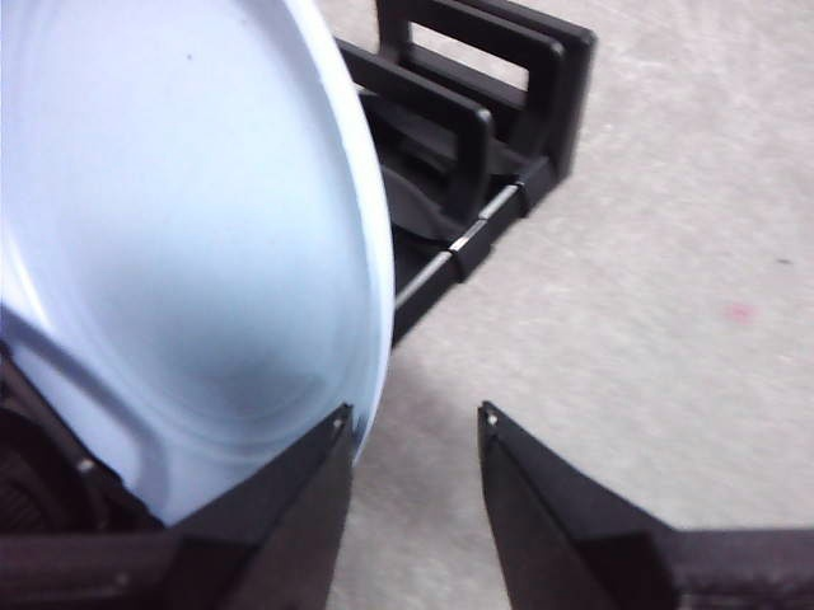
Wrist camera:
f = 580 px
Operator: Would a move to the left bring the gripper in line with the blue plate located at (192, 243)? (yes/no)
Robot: yes
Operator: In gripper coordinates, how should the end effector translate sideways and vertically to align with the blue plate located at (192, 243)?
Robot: 0.061 m left / 0.032 m up
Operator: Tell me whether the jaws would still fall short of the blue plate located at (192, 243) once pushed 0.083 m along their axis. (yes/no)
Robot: no
